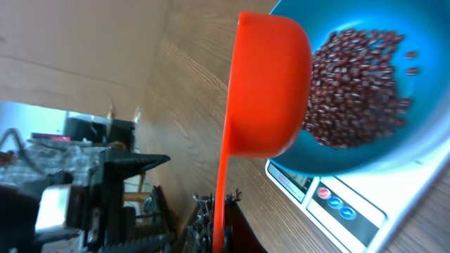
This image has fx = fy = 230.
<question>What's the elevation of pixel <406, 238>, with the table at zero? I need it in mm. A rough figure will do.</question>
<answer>Approx. 0 mm.</answer>
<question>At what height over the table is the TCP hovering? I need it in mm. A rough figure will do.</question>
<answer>Approx. 194 mm.</answer>
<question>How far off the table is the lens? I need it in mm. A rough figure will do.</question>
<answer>Approx. 253 mm.</answer>
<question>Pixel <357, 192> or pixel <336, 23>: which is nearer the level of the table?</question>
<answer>Pixel <357, 192>.</answer>
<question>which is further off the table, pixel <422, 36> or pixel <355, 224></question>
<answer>Pixel <422, 36>.</answer>
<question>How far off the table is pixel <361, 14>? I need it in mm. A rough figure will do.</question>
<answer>Approx. 50 mm.</answer>
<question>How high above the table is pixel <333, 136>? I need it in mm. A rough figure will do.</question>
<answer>Approx. 48 mm.</answer>
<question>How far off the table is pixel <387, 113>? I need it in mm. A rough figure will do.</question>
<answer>Approx. 48 mm.</answer>
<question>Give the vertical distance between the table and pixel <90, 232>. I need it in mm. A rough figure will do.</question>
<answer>Approx. 211 mm.</answer>
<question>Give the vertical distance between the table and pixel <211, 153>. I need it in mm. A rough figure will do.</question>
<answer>Approx. 0 mm.</answer>
